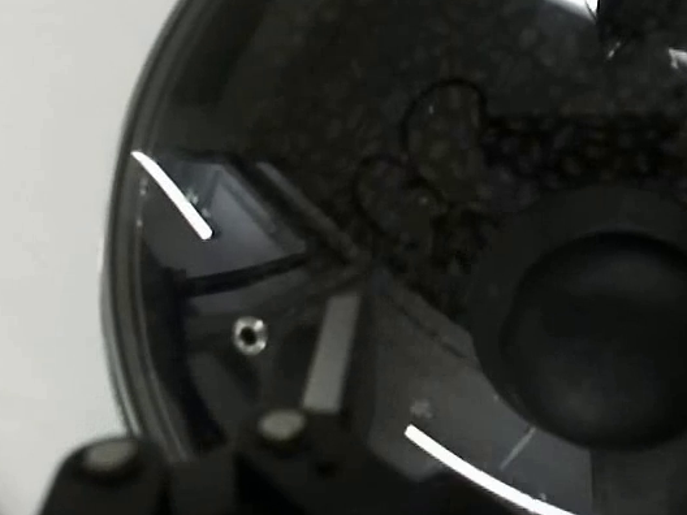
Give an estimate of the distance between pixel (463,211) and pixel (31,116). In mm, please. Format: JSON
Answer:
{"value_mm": 167}
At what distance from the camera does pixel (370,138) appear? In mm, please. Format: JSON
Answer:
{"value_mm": 339}
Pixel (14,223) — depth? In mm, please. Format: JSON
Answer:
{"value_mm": 382}
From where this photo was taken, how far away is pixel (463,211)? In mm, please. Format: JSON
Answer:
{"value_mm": 336}
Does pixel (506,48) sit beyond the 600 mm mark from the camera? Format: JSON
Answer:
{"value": false}
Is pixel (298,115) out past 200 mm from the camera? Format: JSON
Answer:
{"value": true}
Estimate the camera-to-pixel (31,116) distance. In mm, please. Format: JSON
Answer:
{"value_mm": 373}
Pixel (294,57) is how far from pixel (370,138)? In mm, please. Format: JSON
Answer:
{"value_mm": 39}
